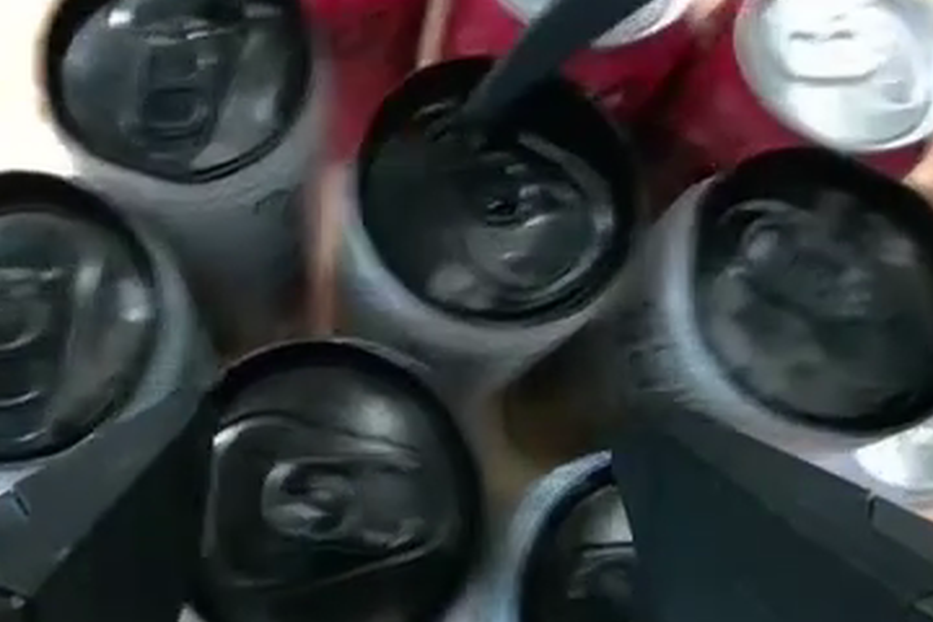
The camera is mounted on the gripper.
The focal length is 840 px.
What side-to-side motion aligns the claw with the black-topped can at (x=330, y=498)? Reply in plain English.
Measured left/right from the fingertips, the black-topped can at (x=330, y=498) sits 13 mm left.
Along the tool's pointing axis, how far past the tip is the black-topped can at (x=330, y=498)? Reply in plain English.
Projected onto the approach axis, the distance from the fingertips to the black-topped can at (x=330, y=498) comes to 18 mm.
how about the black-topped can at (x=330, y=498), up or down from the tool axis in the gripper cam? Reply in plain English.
In image space, the end effector points at the black-topped can at (x=330, y=498) after moving down.
